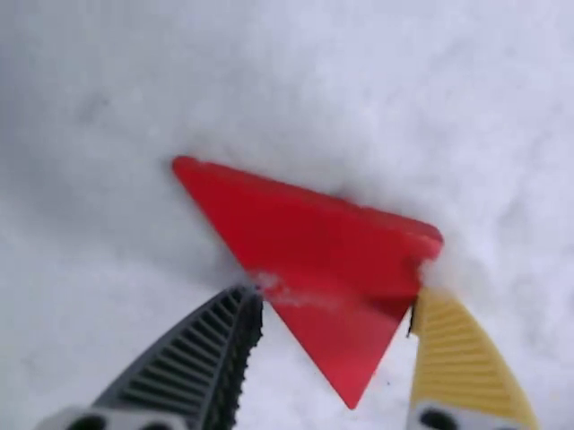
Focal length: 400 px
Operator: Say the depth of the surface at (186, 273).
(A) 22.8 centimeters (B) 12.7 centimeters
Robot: B
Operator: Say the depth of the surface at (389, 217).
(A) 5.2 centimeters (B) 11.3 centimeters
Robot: B
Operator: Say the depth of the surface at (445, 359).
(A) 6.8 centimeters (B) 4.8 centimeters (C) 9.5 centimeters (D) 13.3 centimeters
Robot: C
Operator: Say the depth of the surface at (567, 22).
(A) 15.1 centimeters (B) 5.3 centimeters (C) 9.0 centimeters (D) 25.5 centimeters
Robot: C
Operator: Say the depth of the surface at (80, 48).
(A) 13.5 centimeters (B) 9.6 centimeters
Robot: B
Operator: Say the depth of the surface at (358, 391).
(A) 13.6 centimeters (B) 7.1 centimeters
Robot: A
